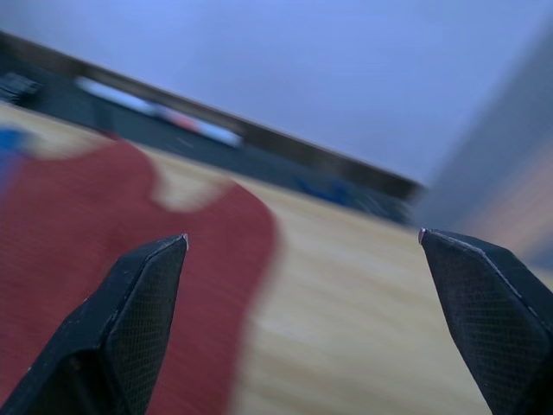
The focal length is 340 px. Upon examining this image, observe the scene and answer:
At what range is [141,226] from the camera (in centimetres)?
21.2

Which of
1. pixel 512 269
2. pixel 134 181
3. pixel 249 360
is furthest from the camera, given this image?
pixel 134 181

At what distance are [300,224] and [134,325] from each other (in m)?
0.168

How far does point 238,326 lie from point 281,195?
99mm

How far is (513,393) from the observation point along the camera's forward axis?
0.209 ft

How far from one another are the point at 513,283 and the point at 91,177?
0.245m

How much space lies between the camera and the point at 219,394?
156 millimetres

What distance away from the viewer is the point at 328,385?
0.541ft

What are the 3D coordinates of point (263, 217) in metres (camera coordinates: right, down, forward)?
(-0.009, 0.008, 0.224)

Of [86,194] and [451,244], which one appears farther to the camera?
[86,194]

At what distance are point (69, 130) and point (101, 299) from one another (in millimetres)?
253

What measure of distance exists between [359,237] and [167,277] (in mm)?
162

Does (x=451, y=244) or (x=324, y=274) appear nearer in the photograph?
(x=451, y=244)

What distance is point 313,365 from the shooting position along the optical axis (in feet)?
0.560

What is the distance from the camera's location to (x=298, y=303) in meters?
0.191

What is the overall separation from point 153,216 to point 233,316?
0.086 metres

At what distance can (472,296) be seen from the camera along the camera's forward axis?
7.7 centimetres

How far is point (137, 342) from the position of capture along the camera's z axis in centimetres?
6.8

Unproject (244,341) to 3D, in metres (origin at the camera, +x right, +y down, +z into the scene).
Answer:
(-0.017, 0.070, 0.174)

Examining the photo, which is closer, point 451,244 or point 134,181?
point 451,244

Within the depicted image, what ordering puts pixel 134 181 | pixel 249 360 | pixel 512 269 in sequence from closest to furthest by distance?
1. pixel 512 269
2. pixel 249 360
3. pixel 134 181

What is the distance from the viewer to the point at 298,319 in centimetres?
18.5

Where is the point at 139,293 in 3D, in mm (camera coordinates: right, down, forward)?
(-28, 18, 69)
